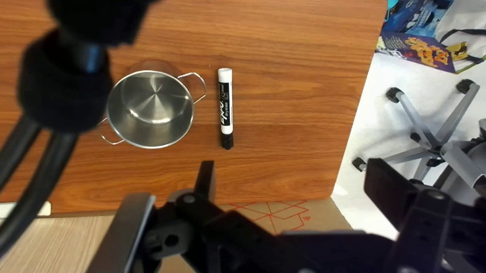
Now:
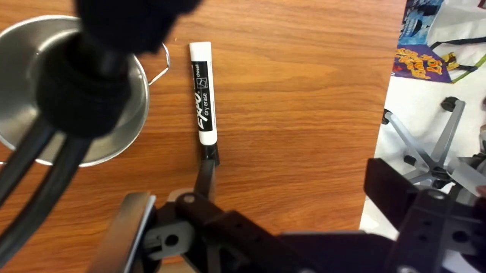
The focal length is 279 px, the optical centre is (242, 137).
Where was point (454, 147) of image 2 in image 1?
[463, 127]
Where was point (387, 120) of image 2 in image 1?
[397, 99]
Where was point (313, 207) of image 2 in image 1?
[298, 177]
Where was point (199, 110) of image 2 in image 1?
[222, 112]
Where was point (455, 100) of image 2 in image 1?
[471, 83]
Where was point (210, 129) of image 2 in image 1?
[228, 124]
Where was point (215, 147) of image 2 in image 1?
[231, 135]
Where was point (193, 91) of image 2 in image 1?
[218, 99]
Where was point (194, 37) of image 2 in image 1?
[221, 65]
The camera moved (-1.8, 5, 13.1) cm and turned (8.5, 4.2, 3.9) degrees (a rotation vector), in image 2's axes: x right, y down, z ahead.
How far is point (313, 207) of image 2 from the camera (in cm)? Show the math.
In image 1: (298, 177)
Lens distortion: small
Without the rotation = (298, 177) rotated by (-8.5, -4.2, -3.9) degrees = (282, 216)
Parallax in x = 282 - 313 = -31 px
Pixels from centre = 282 - 242 = 40 px
Depth = (focal length * move right - pixels from centre * move ahead) / parallax = (279 * (-1.8) - 40 * 13.1) / (-31) = (-502.2 - 524) / (-31) = -1026.2 / (-31) = 33.1 cm
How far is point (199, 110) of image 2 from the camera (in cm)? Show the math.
In image 1: (222, 112)
Lens distortion: small
Without the rotation = (222, 112) rotated by (-8.5, -4.2, -3.9) degrees = (201, 156)
Parallax in y = 156 - 110 = 46 px
Pixels from centre = 156 - 137 = 19 px
Depth = (focal length * move down - pixels from centre * move ahead) / parallax = (279 * 5 - 19 * 13.1) / 46 = (1395 - 248.9) / 46 = 1146.1 / 46 = 24.9 cm
